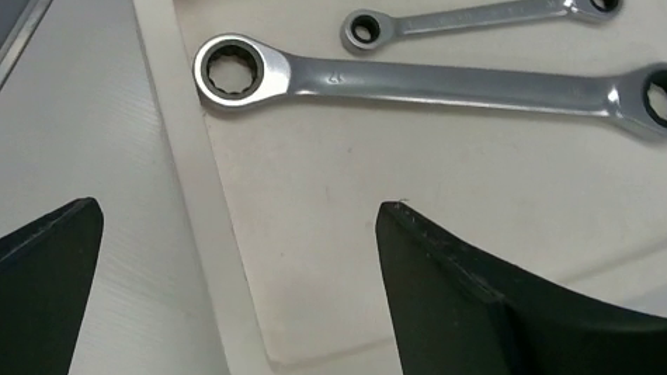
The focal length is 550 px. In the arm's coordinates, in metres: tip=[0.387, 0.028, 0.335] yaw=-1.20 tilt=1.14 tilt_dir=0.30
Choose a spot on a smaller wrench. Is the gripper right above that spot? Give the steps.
Smaller wrench: pixel (593, 0)
Spot straight below the gripper: (221, 232)
Offset right in the image ≈ 0.173 m
Offset up in the image ≈ 0.110 m
Image right, in the arm's axes = (cos(yaw), sin(yaw)) = (cos(-1.20), sin(-1.20)) = (0.362, -0.932)
Image up, in the arm's axes = (-sin(yaw), cos(yaw)) = (0.932, 0.362)
Move = offset right × image right + offset up × image up = 0.173 × (0.362, -0.932) + 0.110 × (0.932, 0.362) = (0.165, -0.121) m
Goal = tip + move = (0.387, 0.028) + (0.165, -0.121) = (0.552, -0.093) m
Length of the move = √(0.165² + (-0.121)²) = 0.205 m
Lined up (within 0.02 m)? 0.205 ≥ 0.02, so no
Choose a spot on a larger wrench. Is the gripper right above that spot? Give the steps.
Larger wrench: pixel (618, 99)
Spot straight below the gripper: (221, 232)
Offset right in the image ≈ 0.175 m
Offset up in the image ≈ 0.062 m
Image right, in the arm's axes = (cos(yaw), sin(yaw)) = (cos(-1.20), sin(-1.20)) = (0.362, -0.932)
Image up, in the arm's axes = (-sin(yaw), cos(yaw)) = (0.932, 0.362)
Move = offset right × image right + offset up × image up = 0.175 × (0.362, -0.932) + 0.062 × (0.932, 0.362) = (0.121, -0.141) m
Goal = tip + move = (0.387, 0.028) + (0.121, -0.141) = (0.508, -0.113) m
Length of the move = √(0.121² + (-0.141)²) = 0.186 m
Lined up (within 0.02 m)? 0.186 ≥ 0.02, so no
